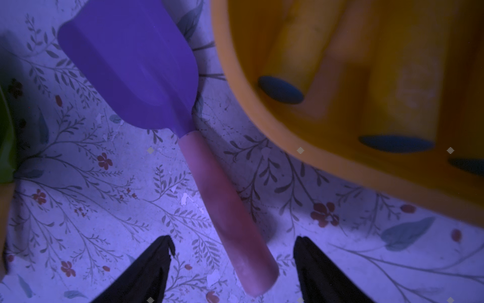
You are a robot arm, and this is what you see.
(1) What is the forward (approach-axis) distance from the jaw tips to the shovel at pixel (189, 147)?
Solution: Around 4.4 cm forward.
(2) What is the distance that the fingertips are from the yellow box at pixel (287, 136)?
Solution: Estimated at 7.1 cm.
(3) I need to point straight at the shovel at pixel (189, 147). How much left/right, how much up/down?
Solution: Roughly 3.3 cm to the left and 3.5 cm up.
